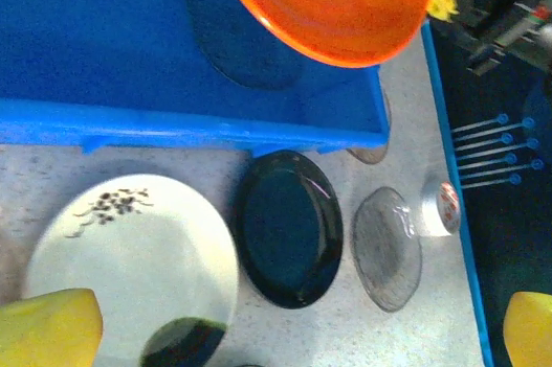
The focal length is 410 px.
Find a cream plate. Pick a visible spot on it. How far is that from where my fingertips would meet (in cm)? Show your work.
Where the fingertips would meet: at (300, 313), depth ≈ 9.3 cm
Cream plate: at (140, 239), depth ≈ 29.6 cm
Ahead = object depth - fingertip depth = 29.6 - 9.3 = 20.3 cm
Right of the fingertips ≈ -11.4 cm
Down from the fingertips ≈ 2.1 cm
Straight-line distance = √(ahead² + right² + down²) = √(20.3² + (-11.4)² + 2.1²) = 23.4 cm
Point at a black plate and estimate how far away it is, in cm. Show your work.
Position in the image: (287, 219)
Edges: (287, 152), (287, 307)
Apparent size = 307 - 152 = 155 px
True size ≈ 14.6 cm
Depth = focal length · true size / apparent size = 410 · 14.6 / 155 = 38.6 cm
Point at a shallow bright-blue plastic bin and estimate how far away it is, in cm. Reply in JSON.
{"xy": [80, 53], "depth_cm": 28.7}
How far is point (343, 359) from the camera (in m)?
0.43
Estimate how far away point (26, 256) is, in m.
0.24
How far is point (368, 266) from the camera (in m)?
0.49
